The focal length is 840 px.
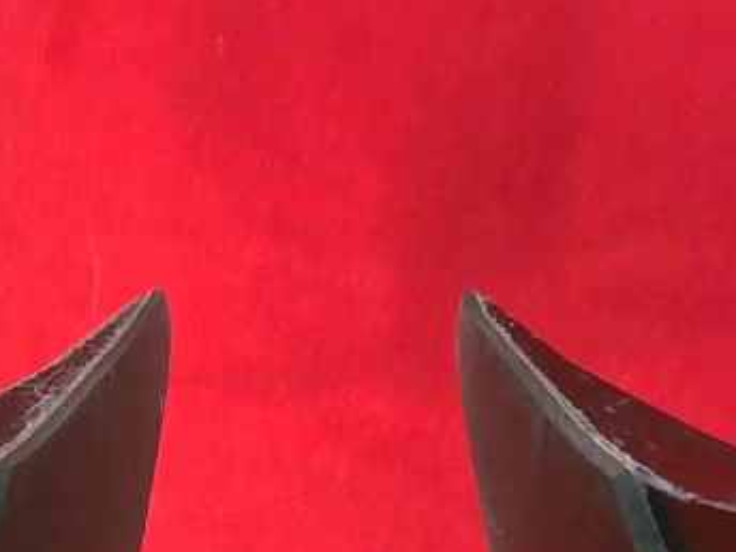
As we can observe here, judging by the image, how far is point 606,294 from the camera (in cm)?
22.4

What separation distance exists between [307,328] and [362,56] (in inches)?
3.01

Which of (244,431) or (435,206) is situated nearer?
(435,206)

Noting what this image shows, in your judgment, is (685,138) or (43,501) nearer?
(43,501)

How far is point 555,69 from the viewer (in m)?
0.214

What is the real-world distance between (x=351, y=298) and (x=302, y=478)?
2.18 inches

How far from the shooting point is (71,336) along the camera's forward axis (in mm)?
246

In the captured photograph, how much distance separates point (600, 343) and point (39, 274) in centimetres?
16.0

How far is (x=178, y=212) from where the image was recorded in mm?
235

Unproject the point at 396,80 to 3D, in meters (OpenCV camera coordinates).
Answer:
(0.008, -0.052, 0.220)

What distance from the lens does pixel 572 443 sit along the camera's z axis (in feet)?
0.287

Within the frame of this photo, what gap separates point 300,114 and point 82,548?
0.487 ft

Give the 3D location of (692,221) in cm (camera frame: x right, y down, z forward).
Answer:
(8.3, -1.4, 21.7)

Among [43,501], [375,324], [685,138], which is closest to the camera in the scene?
[43,501]

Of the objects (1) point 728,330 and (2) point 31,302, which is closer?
(1) point 728,330

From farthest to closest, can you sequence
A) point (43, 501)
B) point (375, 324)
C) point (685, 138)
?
point (375, 324)
point (685, 138)
point (43, 501)

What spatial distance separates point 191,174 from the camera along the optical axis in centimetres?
23.2

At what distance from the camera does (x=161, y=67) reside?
227mm

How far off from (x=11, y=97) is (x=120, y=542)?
16.3cm

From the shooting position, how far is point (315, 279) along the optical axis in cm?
23.3

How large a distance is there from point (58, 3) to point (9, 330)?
98 millimetres

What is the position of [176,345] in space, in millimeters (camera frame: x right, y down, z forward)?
(-56, 20, 243)

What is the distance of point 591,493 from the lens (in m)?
0.081
